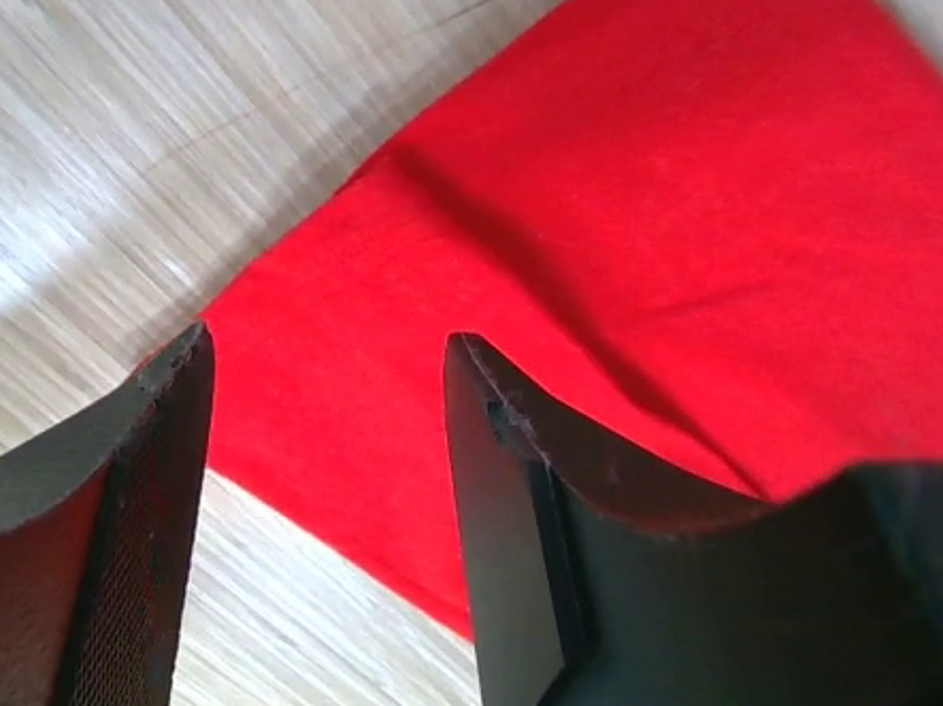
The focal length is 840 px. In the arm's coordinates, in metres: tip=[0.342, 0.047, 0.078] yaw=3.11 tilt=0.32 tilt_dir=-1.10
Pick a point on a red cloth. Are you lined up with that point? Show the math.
Red cloth: at (718, 207)
Going straight down, the gripper lands at: (372, 205)
Gap right in the picture ≈ 0.076 m
Gap up in the picture ≈ 0.004 m
Picture right, in the arm's axes = (cos(yaw), sin(yaw)) = (cos(3.11), sin(3.11)) = (-1.000, 0.032)
Picture up, in the arm's axes = (-sin(yaw), cos(yaw)) = (-0.032, -1.000)
Move = gap right × picture right + gap up × picture up = 0.076 × (-1.000, 0.032) + 0.004 × (-0.032, -1.000) = (-0.076, -0.002) m
Goal = tip + move = (0.342, 0.047) + (-0.076, -0.002) = (0.266, 0.045) m
Length of the move = √((-0.076)² + (-0.002)²) = 0.076 m
Lined up (within 0.02 m)? 0.076 ≥ 0.02, so no
